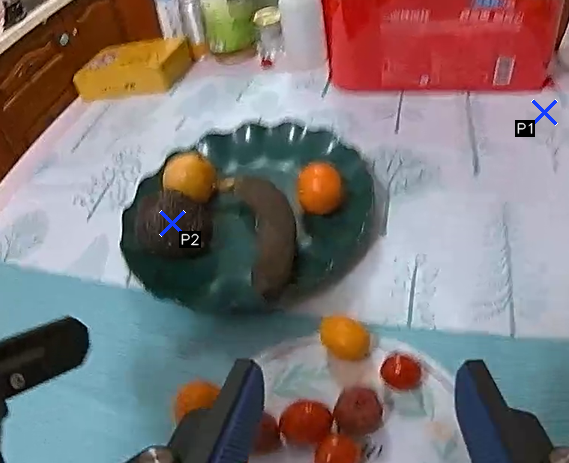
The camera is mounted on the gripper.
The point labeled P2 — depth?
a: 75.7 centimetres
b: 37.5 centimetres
b: 37.5 centimetres

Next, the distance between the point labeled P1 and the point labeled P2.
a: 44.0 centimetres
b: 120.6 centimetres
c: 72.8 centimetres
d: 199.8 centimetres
a: 44.0 centimetres

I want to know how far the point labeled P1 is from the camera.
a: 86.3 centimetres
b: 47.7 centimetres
b: 47.7 centimetres

